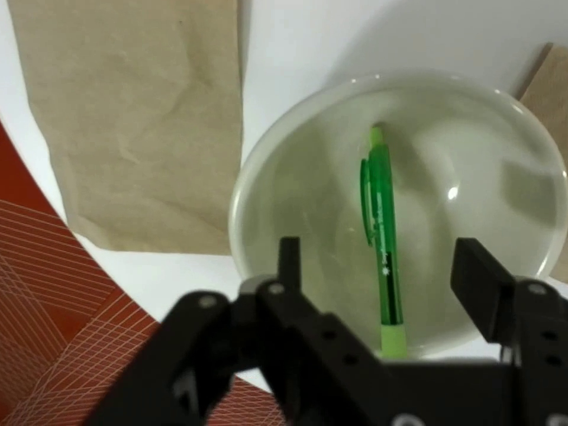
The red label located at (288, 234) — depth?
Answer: I'd need a view that shows the red label, and this one doesn't.
Give a pixel on the green pen, and its distance along the optical axis in metres.
Answer: (383, 225), 0.199 m
